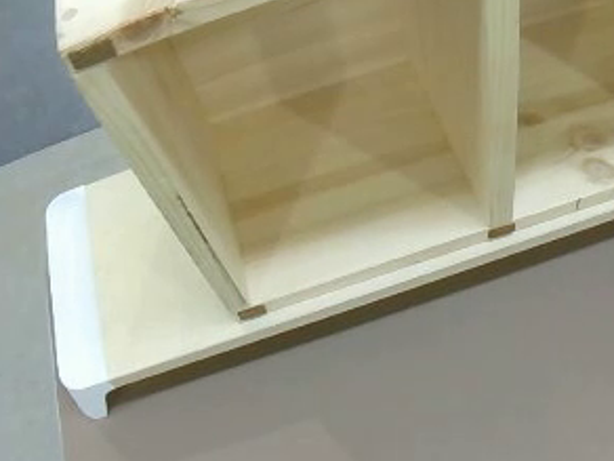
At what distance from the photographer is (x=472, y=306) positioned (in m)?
0.580

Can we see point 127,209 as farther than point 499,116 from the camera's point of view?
Yes

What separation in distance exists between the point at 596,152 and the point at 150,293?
1.178ft

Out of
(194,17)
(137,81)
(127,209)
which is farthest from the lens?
(127,209)

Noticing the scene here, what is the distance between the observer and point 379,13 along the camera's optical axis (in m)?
0.580

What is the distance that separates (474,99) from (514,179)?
7.2 cm

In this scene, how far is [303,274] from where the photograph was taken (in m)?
0.548

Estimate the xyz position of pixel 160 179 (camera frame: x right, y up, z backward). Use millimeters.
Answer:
(-80, 28, -411)

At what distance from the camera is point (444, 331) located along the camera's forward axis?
57.3 cm

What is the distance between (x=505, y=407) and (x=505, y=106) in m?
0.227

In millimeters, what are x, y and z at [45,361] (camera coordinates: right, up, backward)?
(-405, -196, -1117)

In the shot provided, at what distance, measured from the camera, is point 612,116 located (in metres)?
0.562

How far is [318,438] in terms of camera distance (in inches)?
21.70

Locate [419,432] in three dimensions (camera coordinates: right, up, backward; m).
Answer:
(0.082, -0.146, -0.537)

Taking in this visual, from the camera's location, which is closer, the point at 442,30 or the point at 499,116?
the point at 499,116

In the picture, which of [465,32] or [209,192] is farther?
[209,192]

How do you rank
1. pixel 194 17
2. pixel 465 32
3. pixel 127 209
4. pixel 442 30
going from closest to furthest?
pixel 194 17 < pixel 465 32 < pixel 442 30 < pixel 127 209

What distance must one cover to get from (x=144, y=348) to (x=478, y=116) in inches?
11.63

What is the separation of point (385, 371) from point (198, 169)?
0.681 ft

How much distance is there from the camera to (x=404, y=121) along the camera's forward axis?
0.600 m

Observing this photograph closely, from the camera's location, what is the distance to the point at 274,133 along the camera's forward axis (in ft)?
2.032

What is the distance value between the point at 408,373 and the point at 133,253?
0.784ft

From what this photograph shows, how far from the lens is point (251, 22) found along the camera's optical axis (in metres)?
0.561
